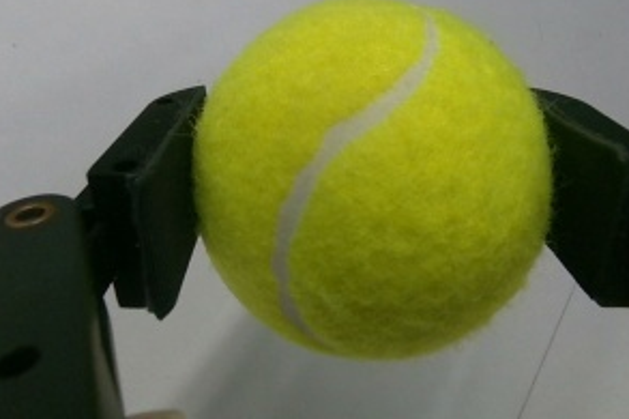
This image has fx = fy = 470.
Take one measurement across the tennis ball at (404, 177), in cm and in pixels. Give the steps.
True size ≈ 6.6 cm
Opposite edges: (196, 177), (550, 177)
Size in pixels = 550 - 196 = 354 px
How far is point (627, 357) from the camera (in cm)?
18.0
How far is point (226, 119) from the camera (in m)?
0.084
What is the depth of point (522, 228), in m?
0.080
